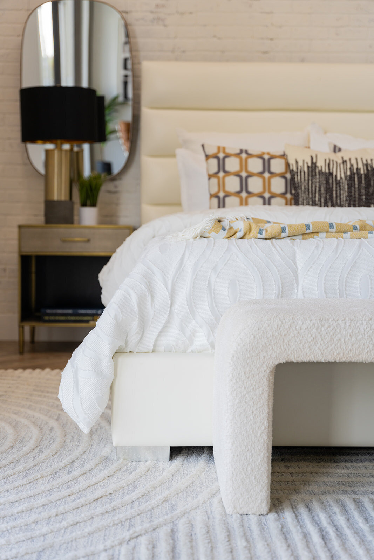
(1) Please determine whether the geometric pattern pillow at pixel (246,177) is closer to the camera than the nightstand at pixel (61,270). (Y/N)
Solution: Y
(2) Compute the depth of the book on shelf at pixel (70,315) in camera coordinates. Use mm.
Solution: 4252 mm
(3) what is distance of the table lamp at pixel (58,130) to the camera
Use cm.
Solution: 419.1 cm
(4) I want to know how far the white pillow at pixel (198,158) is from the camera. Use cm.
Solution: 406.0 cm
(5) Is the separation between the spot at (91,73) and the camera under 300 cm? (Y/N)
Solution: N
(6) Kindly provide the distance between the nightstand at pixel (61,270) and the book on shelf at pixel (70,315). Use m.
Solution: 0.417 m
